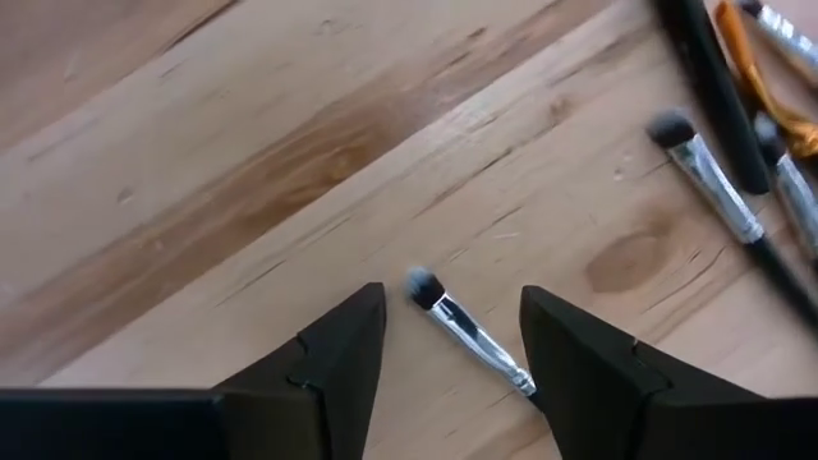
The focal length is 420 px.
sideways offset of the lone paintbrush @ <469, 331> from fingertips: 0.6 centimetres right.
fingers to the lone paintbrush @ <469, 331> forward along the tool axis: 0.5 centimetres.
